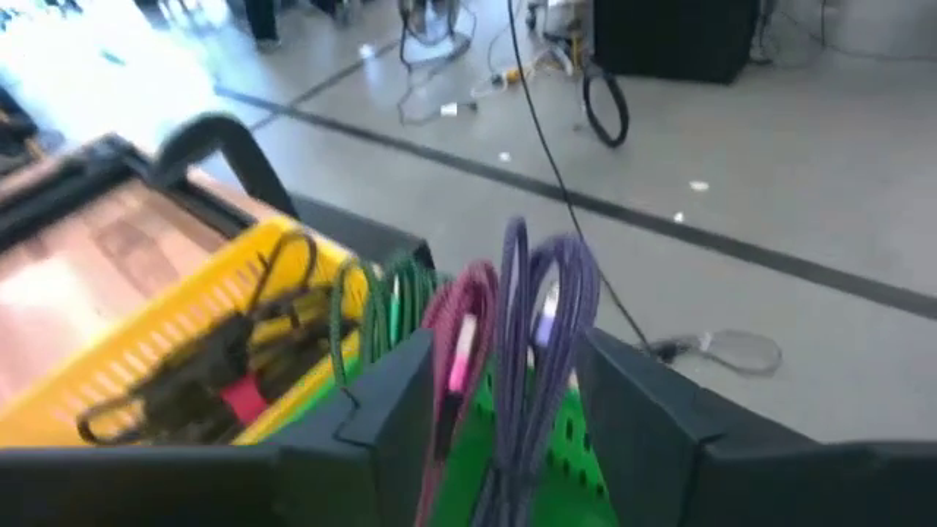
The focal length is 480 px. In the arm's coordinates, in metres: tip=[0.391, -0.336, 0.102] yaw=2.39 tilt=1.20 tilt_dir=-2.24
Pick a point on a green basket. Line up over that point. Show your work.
Green basket: at (577, 476)
Where the gripper would land: (533, 445)
Gap right in the picture ≈ 0.012 m
Gap up in the picture ≈ 0.010 m (measured in the arm's xy plane; from this camera angle, the point appears below the landing spot)
Picture right, in the arm's axes = (cos(yaw), sin(yaw)) = (cos(2.39), sin(2.39)) = (-0.731, 0.683)
Picture up, in the arm's axes = (-sin(yaw), cos(yaw)) = (-0.683, -0.731)
Move = gap right × picture right + gap up × picture up = 0.012 × (-0.731, 0.683) + 0.010 × (-0.683, -0.731) = (-0.016, 0.001) m
Target = tip + move = (0.391, -0.336) + (-0.016, 0.001) = (0.375, -0.335) m
Length of the move = √((-0.016)² + 0.001²) = 0.016 m
Lined up before moving (within 0.02 m)? 0.016 < 0.02, so yes
